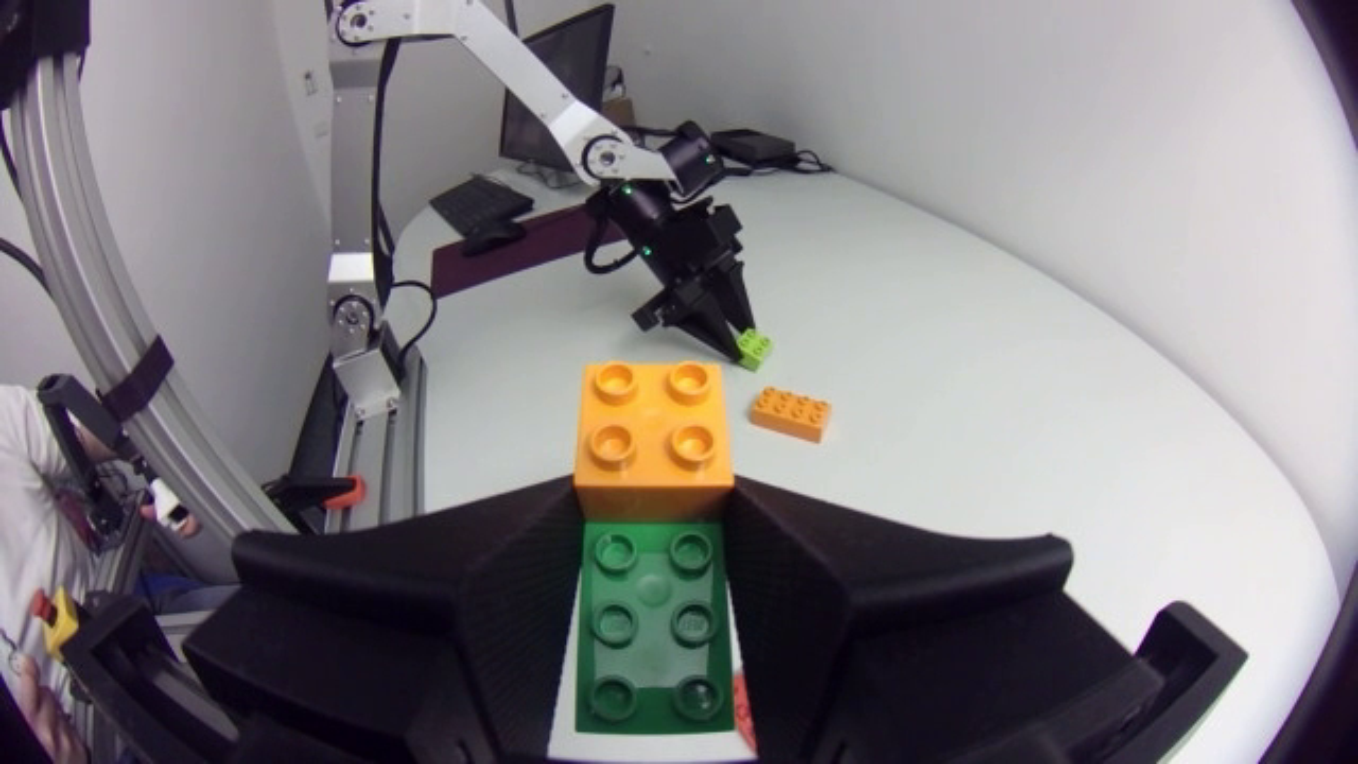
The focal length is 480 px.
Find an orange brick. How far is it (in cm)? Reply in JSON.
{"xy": [652, 446], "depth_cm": 10.0}
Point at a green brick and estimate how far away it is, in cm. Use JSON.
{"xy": [652, 637], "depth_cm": 8.9}
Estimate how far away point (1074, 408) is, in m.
0.360
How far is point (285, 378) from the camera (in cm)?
159.9
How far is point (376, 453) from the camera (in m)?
0.377
